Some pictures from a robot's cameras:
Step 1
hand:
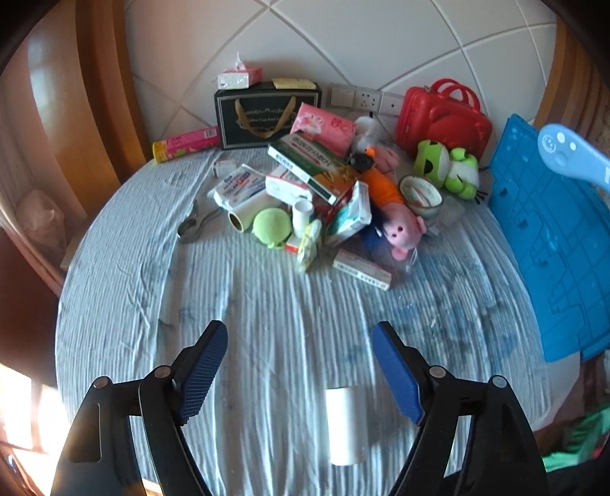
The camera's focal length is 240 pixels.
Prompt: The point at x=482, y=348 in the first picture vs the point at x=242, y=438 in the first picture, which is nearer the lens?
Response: The point at x=242, y=438 in the first picture

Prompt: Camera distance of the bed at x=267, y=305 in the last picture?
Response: Approx. 0.349 metres

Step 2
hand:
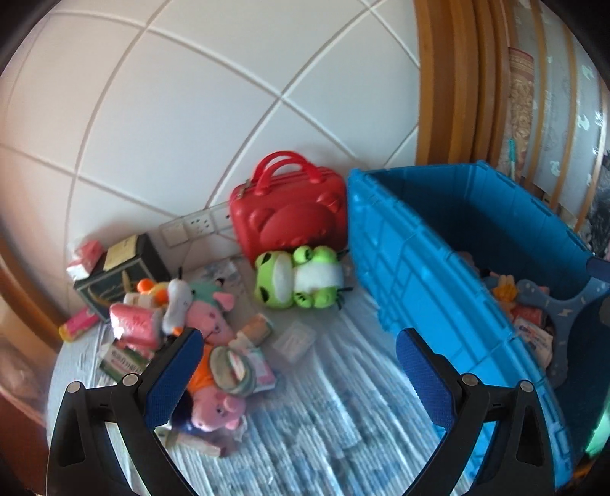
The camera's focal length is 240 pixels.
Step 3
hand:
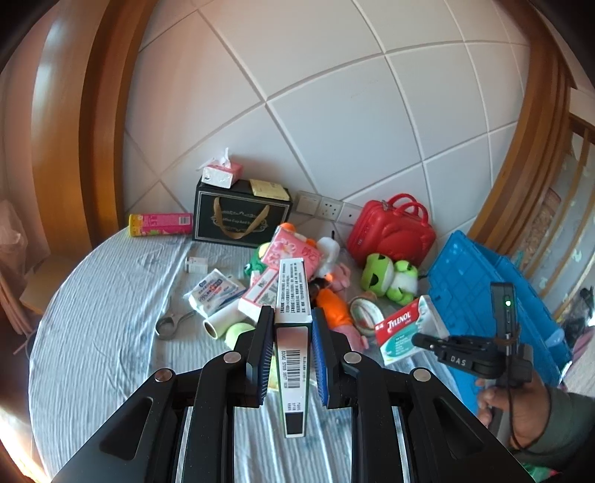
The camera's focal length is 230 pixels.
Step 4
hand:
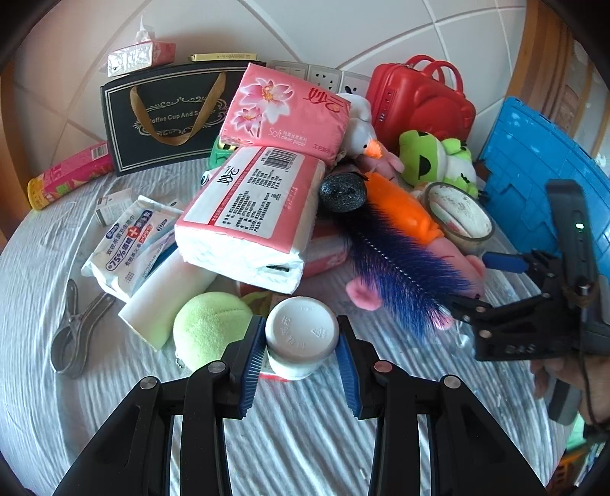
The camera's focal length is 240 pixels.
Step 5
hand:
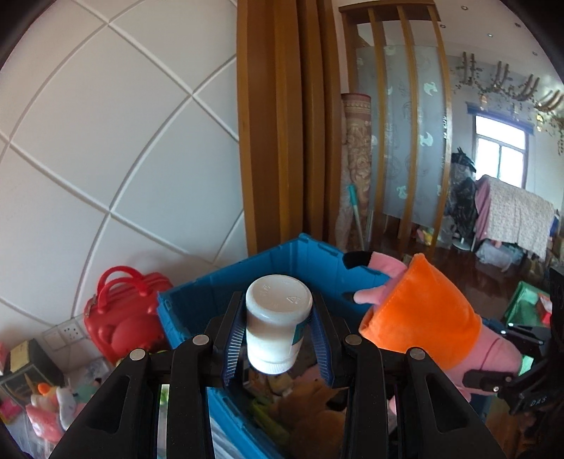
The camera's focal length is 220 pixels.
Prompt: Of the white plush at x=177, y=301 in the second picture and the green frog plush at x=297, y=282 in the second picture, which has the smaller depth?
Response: The white plush

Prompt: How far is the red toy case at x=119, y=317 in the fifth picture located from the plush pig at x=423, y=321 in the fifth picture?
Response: Approx. 0.603 metres

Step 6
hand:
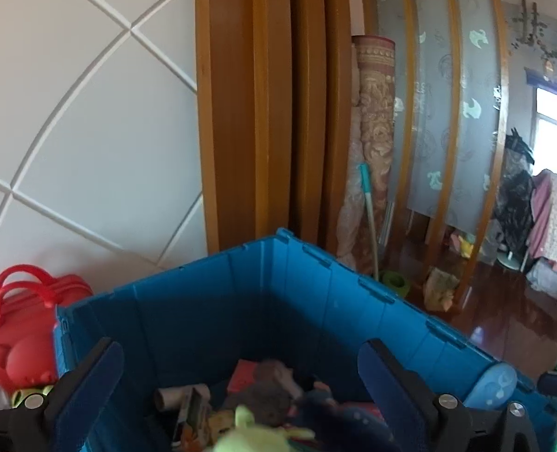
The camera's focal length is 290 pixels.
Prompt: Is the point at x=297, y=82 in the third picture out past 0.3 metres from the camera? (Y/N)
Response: Y

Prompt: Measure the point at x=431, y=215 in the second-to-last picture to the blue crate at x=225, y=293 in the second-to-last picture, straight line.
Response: Approx. 1.288 metres

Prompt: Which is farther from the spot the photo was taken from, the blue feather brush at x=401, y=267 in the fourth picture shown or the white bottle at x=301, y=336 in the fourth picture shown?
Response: The blue feather brush

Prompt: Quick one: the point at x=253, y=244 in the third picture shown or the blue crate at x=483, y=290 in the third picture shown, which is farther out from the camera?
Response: The point at x=253, y=244 in the third picture shown

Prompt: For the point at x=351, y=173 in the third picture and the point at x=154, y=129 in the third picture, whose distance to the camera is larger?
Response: The point at x=351, y=173 in the third picture

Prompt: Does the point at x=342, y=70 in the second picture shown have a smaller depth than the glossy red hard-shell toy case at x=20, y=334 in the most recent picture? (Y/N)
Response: N

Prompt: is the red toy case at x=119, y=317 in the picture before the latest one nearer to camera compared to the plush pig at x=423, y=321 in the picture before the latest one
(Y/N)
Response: N

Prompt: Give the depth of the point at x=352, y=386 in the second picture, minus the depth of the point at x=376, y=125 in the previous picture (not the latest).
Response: -0.699 metres

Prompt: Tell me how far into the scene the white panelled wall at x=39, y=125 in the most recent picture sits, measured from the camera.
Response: Approx. 0.393 metres

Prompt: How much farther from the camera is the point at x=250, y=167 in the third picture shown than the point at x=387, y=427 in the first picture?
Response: 0.443 metres

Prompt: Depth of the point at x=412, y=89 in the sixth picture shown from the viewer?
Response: Approx. 1.066 metres

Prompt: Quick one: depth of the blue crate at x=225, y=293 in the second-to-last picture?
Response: Approx. 0.487 metres

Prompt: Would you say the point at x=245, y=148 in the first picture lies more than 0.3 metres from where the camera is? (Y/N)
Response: Y

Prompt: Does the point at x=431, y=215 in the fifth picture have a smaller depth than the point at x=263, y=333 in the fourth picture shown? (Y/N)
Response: N

